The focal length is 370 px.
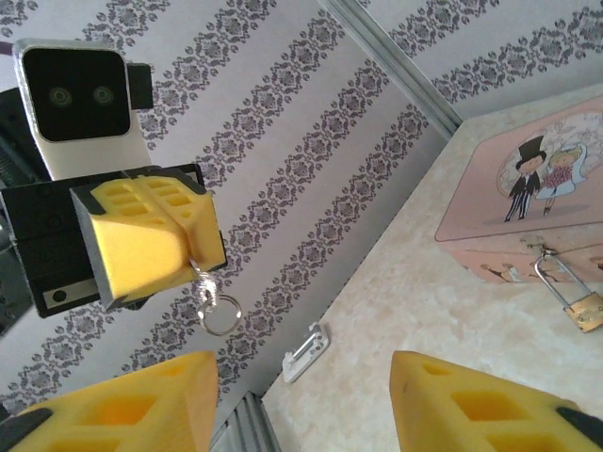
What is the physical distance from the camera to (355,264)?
2.663 feet

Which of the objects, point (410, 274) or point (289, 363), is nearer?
point (410, 274)

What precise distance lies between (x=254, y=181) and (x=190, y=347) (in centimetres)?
35.0

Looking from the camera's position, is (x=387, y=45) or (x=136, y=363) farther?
(x=387, y=45)

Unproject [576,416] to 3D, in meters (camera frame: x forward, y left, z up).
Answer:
(0.061, -0.046, -0.031)

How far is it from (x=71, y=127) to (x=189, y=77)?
0.56 metres

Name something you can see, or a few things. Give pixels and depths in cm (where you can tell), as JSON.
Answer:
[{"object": "tin", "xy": [528, 179], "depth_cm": 38.7}, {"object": "padlock", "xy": [584, 309], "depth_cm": 32.3}, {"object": "key", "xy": [201, 276]}]

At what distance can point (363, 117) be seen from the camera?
0.79 meters

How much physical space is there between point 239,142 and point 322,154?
0.17 meters

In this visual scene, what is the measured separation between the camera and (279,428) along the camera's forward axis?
1.956ft

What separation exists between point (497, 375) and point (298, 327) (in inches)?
18.34

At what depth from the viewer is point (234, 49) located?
2.285 ft

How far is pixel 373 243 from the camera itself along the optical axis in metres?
0.82

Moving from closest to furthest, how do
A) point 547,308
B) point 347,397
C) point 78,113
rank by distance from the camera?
point 78,113, point 547,308, point 347,397

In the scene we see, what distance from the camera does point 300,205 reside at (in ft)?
2.51

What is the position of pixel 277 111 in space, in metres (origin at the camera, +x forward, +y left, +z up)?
(0.733, 0.048, 0.234)

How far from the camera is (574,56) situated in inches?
21.14

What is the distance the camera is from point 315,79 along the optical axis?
2.455ft
